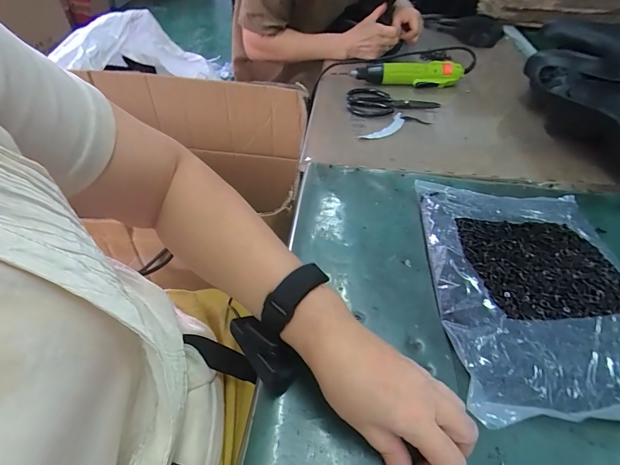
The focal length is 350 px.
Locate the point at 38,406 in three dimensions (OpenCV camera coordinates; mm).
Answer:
(-101, 65, 131)

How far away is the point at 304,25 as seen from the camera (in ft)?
2.827

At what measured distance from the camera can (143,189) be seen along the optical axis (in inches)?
11.21

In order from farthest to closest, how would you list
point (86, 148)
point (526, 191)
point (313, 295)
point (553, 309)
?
1. point (526, 191)
2. point (553, 309)
3. point (313, 295)
4. point (86, 148)

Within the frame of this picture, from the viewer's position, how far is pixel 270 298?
279 mm

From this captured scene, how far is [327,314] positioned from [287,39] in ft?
2.300

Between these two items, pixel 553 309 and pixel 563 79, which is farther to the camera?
pixel 563 79

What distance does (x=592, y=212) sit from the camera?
0.482 metres

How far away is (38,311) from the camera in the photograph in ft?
0.446

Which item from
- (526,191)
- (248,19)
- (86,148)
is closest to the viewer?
(86,148)

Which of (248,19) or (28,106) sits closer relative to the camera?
(28,106)

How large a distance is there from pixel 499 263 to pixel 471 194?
0.114 m

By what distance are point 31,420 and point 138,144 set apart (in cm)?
21.5

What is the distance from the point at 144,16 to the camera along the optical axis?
3.493 ft

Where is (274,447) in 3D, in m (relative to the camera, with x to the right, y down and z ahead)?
(-0.028, 0.168, 0.273)

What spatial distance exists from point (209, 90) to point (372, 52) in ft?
1.235

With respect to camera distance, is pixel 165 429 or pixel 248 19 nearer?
pixel 165 429

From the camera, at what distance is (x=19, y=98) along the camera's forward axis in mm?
181

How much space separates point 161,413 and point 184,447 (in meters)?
0.096

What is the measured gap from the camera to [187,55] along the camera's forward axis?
3.725 ft

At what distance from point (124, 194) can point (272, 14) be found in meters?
0.632

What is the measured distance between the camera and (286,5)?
739 millimetres

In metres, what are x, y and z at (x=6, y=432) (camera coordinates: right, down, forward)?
(-0.105, 0.069, 0.122)
